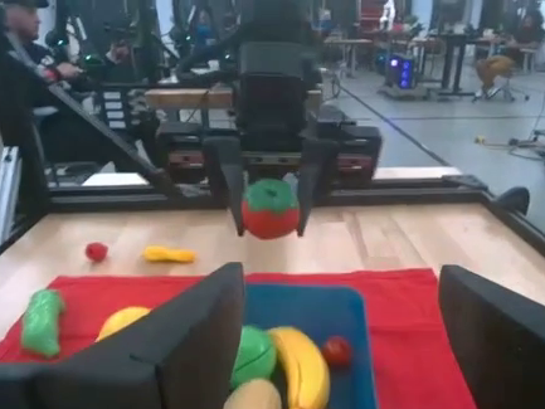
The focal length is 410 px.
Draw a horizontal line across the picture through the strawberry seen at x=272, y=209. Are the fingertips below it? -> Yes.
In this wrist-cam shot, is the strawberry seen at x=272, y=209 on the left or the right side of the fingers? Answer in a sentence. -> Compared with the jaws, the strawberry seen at x=272, y=209 is off to the left.
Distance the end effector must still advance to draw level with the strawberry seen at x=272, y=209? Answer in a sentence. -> Measured along the approach axis, the fingertips are short of the strawberry seen at x=272, y=209 by 6.9 in.
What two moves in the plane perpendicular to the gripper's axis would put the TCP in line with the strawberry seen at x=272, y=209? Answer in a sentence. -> The in-plane displacement from the gripper axis to the strawberry seen at x=272, y=209 amounts to 1.2 in left and 1.4 in down.
